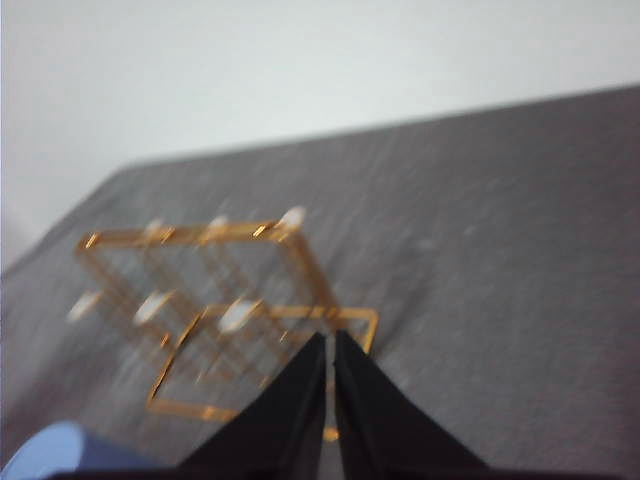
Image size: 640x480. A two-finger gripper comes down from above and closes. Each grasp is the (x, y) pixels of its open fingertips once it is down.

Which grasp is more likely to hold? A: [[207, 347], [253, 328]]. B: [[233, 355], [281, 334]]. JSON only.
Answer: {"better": "B", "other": "finger_hits_object"}

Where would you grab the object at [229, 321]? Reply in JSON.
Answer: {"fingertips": [[233, 339], [276, 346]]}

